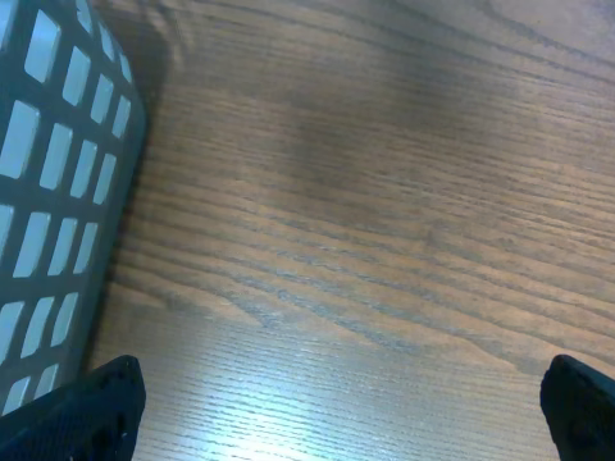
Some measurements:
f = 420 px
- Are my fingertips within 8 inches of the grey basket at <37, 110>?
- yes
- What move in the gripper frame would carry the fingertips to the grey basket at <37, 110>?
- left 4.3 inches, then up 1.8 inches, then forward 3.2 inches
